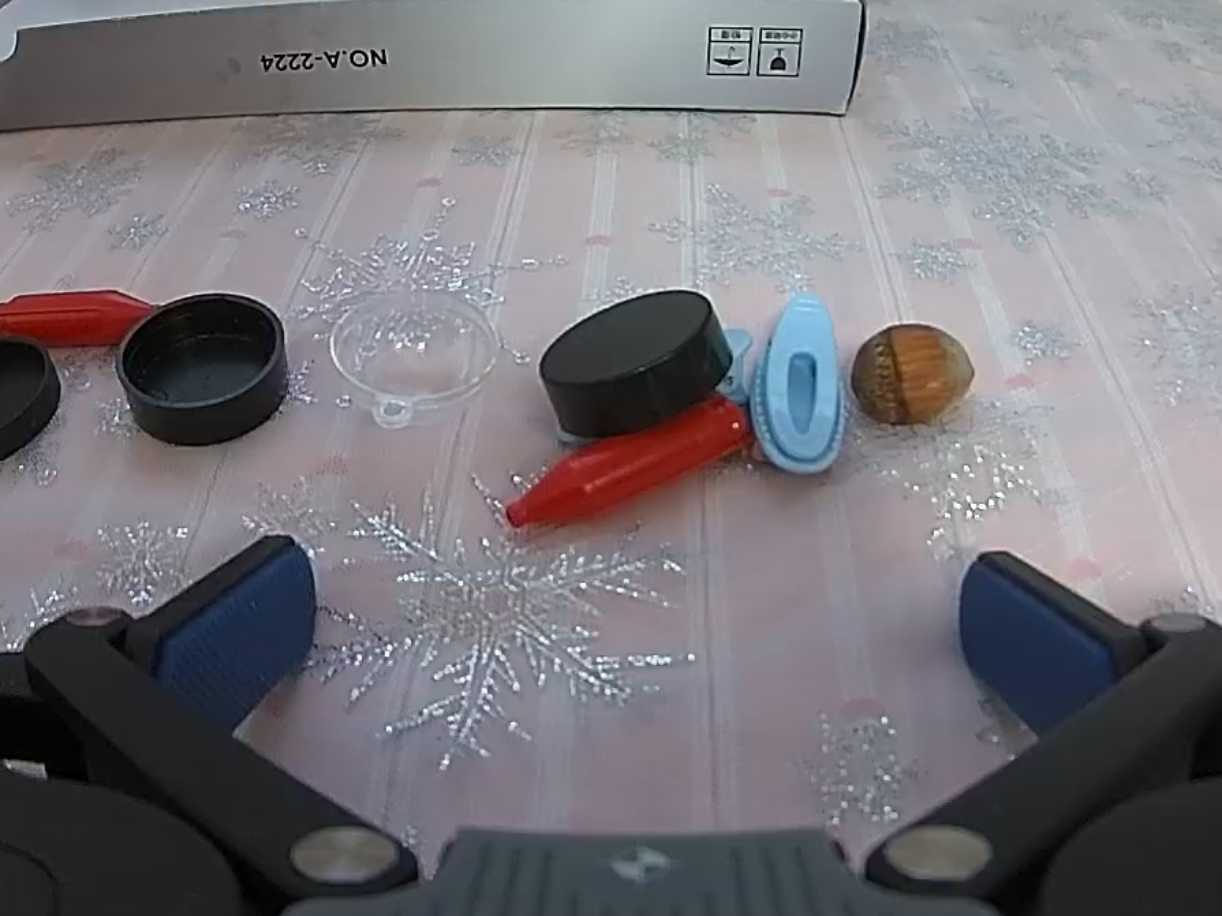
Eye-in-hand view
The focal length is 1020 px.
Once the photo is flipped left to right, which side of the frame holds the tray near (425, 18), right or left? Right
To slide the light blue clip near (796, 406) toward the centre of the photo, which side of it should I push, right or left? Right
